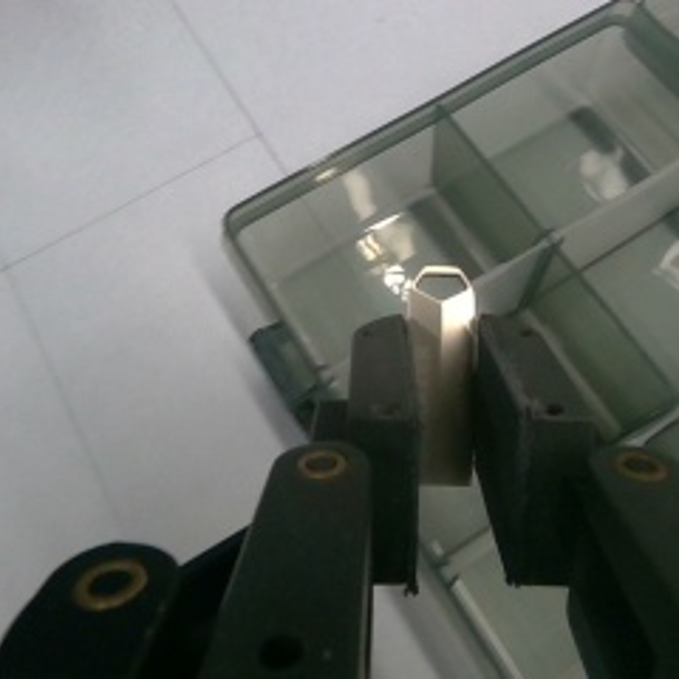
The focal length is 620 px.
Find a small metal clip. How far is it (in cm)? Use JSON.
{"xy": [439, 372], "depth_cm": 9.2}
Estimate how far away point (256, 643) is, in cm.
4.7
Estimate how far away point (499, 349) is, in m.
0.085
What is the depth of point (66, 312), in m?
0.188
